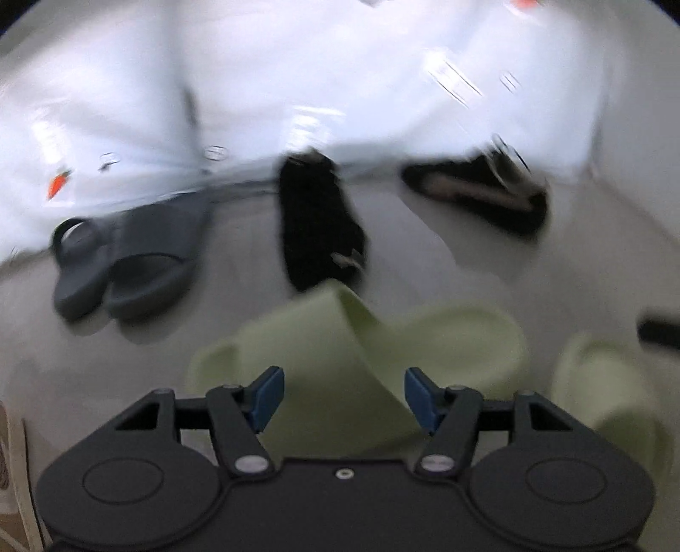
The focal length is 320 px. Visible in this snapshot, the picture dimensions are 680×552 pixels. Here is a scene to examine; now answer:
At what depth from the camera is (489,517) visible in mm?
43

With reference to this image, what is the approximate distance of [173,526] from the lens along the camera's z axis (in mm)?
39

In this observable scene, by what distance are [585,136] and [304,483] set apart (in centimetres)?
81.1

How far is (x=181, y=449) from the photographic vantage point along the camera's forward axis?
0.201 ft

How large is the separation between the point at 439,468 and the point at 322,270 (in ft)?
0.805

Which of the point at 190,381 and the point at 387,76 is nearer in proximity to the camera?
the point at 190,381

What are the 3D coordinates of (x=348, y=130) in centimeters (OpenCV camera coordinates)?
(0.4, -26.3, 46.3)

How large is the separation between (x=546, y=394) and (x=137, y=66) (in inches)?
24.82

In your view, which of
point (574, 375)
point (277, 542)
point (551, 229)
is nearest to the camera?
point (277, 542)

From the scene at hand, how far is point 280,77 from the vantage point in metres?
0.380

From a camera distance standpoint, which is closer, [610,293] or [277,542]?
[277,542]

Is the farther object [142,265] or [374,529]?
[142,265]

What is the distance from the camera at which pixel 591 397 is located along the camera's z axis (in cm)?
20.7

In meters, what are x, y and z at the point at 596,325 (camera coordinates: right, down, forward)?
(0.264, 0.032, 0.262)

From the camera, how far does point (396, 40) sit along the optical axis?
0.365m

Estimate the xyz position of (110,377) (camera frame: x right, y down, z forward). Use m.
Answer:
(-0.232, 0.081, 0.245)

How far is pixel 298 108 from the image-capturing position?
42.1 cm

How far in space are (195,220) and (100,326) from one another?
179 mm

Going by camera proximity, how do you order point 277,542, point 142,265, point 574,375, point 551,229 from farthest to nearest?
1. point 551,229
2. point 142,265
3. point 574,375
4. point 277,542

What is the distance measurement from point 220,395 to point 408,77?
510mm

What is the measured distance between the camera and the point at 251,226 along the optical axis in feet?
1.366

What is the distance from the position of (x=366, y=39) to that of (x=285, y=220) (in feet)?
1.023

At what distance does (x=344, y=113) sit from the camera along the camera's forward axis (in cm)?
44.1
